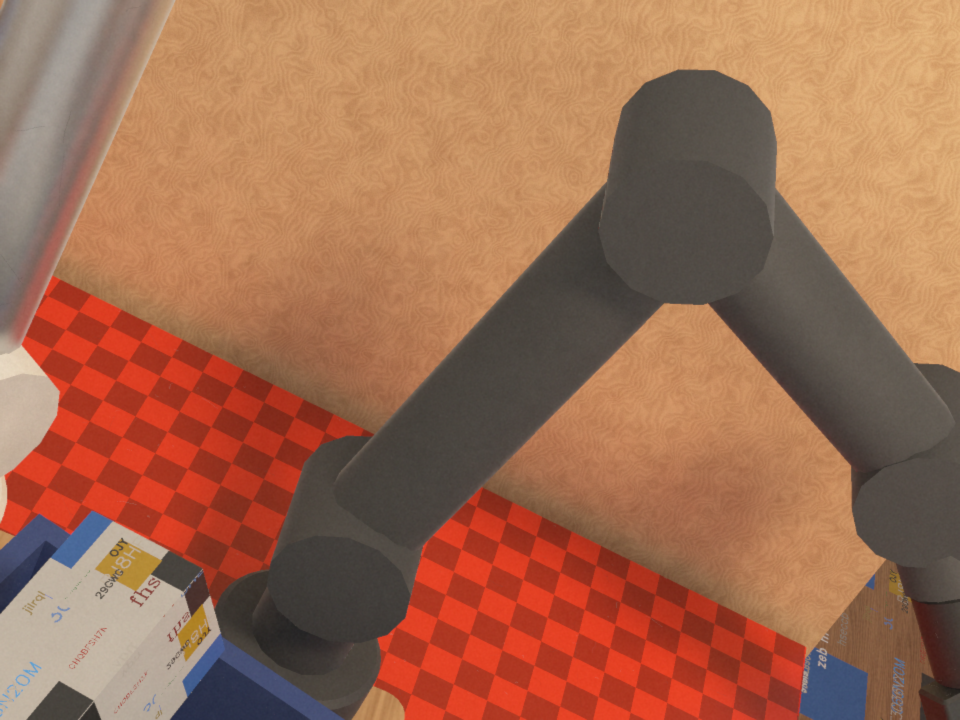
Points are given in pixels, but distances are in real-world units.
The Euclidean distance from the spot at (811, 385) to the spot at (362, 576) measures 10in.
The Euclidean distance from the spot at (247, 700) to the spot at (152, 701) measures 5in.
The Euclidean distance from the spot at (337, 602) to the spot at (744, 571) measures 16in.
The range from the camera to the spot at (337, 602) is 41in.
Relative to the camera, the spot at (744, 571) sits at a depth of 53in.
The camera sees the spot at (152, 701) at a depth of 36in.
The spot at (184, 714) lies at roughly 42in from the camera.
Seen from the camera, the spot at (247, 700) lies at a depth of 41in.
